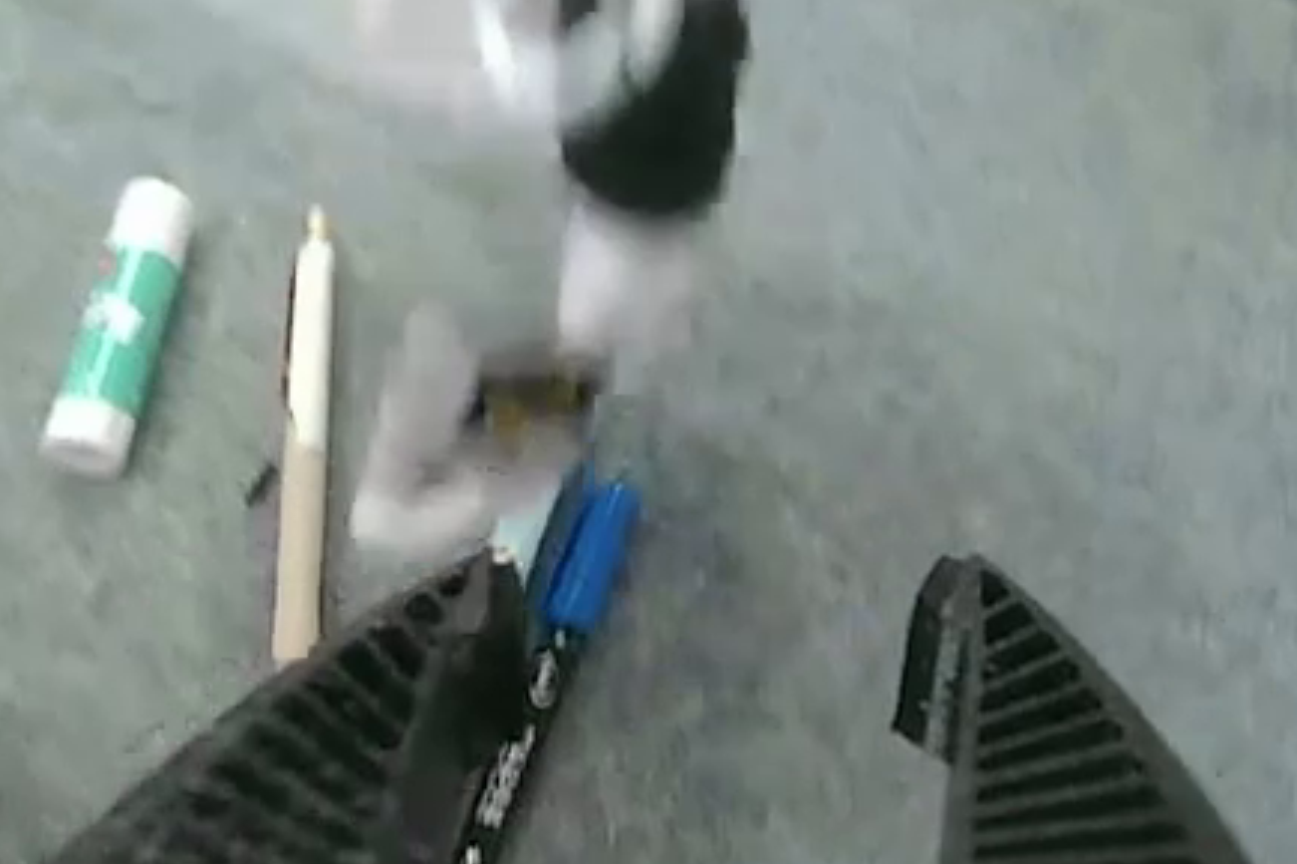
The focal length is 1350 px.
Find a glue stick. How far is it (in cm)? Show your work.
Position in the image: (121, 333)
Opposite edges: (84, 315), (160, 340)
Size in the image = √((160 − 84)² + (340 − 315)²) = 80 px
Actual size ≈ 2.0 cm
Depth = focal length × actual size / size in the image = 1350 × 2.0 / 80 = 33.8 cm
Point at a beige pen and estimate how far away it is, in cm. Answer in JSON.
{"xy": [306, 357], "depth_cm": 36.2}
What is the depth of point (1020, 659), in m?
0.11
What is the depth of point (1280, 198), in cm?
44.1
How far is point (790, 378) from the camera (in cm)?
38.8
